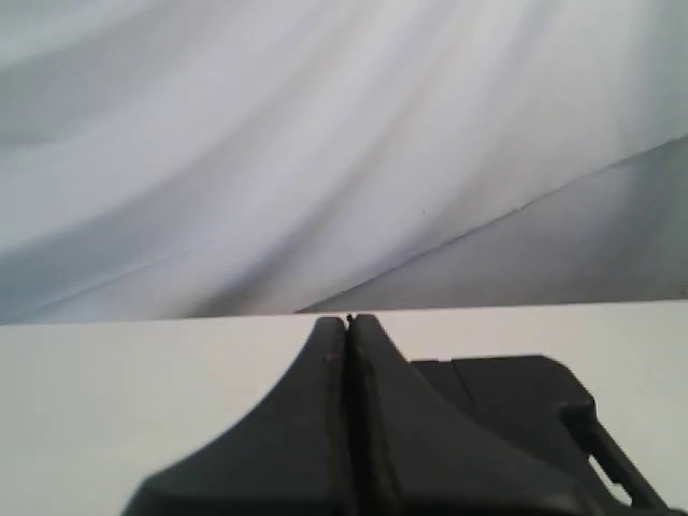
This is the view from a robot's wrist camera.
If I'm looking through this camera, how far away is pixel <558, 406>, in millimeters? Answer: Its depth is about 411 millimeters.
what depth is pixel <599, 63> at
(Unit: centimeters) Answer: It's about 90.9 centimeters away.
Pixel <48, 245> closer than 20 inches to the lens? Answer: No
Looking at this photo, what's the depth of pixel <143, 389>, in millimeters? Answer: The camera is 556 millimeters from pixel <143, 389>.
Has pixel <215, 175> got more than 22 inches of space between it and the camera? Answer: Yes
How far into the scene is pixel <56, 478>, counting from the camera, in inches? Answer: Estimated at 17.1 inches.
